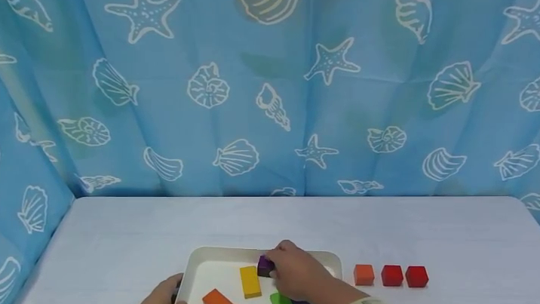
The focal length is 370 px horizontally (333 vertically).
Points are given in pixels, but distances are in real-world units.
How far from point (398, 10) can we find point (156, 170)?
563 mm

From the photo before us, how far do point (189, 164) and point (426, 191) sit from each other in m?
0.53

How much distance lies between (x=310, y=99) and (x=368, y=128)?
0.452 feet

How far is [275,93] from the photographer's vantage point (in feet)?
2.25

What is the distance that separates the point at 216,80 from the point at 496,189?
2.201ft

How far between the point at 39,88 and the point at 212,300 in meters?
0.52

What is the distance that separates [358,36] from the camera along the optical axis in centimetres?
62.2

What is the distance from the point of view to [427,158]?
77.3 cm

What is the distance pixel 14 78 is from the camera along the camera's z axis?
0.71 metres

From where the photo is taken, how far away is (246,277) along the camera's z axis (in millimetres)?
637

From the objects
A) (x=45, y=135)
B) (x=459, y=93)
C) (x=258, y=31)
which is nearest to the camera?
(x=258, y=31)

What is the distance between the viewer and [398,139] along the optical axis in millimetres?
739

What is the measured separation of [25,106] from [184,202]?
356 mm

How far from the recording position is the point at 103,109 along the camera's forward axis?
28.87 inches

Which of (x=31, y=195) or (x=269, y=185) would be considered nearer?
(x=31, y=195)

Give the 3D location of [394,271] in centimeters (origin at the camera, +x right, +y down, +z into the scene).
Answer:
(22.4, 23.6, 63.9)

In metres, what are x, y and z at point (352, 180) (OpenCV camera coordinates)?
(0.182, 0.071, 0.806)

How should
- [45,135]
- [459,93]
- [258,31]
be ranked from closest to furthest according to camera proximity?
1. [258,31]
2. [459,93]
3. [45,135]

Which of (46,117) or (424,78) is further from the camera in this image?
(46,117)

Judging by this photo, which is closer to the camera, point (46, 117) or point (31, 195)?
point (31, 195)

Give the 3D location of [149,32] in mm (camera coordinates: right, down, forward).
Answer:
(-182, -200, 608)

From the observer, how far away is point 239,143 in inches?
30.13

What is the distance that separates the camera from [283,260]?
0.57m
